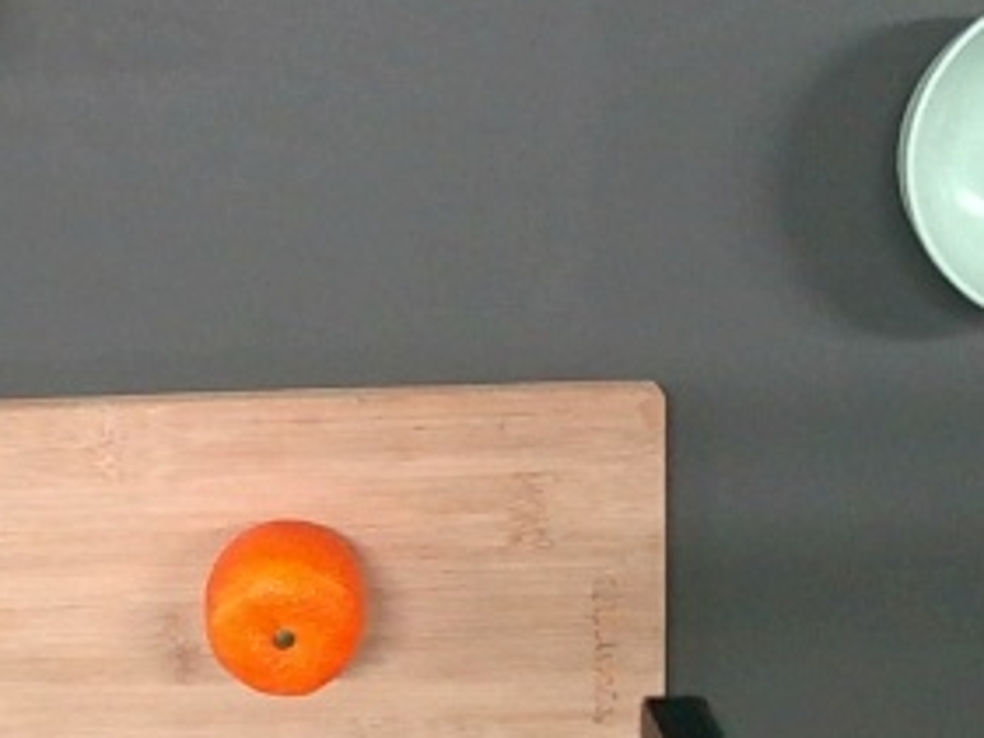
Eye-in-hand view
> Give me the width of the orange seen at x=281, y=603, please.
6.4 cm wide.
> What's the distance from my viewpoint to the orange seen at x=281, y=603?
Looks like 53.5 cm.
